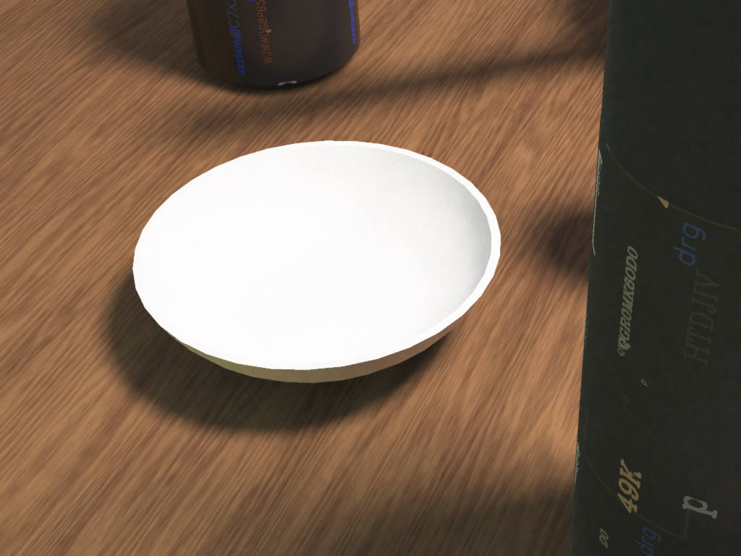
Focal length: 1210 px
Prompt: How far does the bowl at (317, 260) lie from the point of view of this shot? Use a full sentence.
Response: The camera is separated from the bowl at (317, 260) by 453 millimeters.

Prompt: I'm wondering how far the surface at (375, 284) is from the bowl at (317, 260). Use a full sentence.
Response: The 3D distance between the bowl at (317, 260) and the surface at (375, 284) comes to 27 millimeters.

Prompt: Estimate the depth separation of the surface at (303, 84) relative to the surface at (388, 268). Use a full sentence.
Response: From the camera, the surface at (303, 84) is more distant than the surface at (388, 268) by 110 millimeters.

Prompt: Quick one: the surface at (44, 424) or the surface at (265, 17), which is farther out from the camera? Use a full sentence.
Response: In terms of distance to the camera, between the surface at (265, 17) and the surface at (44, 424) the larger belongs to the surface at (265, 17).

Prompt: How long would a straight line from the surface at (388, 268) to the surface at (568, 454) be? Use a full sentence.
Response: The direct distance between the surface at (388, 268) and the surface at (568, 454) works out to 107 millimeters.

